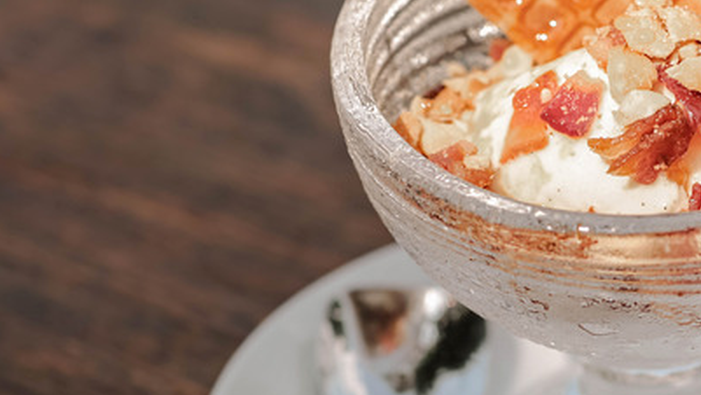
the bacon bit at 647,145 width:
0.009 m.
the white ice cream distance from lens:
0.330 m.
the glass bowl rim z-depth:
0.297 m.
the bacon bit at 647,145 distance from lens:
0.323 m.
